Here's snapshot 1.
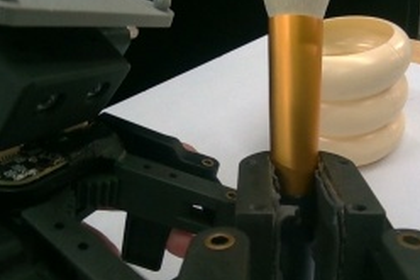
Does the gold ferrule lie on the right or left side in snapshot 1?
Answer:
Right.
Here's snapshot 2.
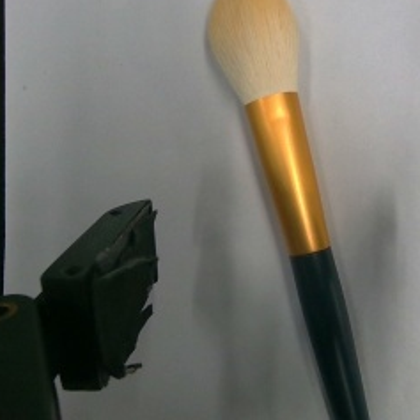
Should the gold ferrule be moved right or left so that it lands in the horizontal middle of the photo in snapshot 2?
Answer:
Left.
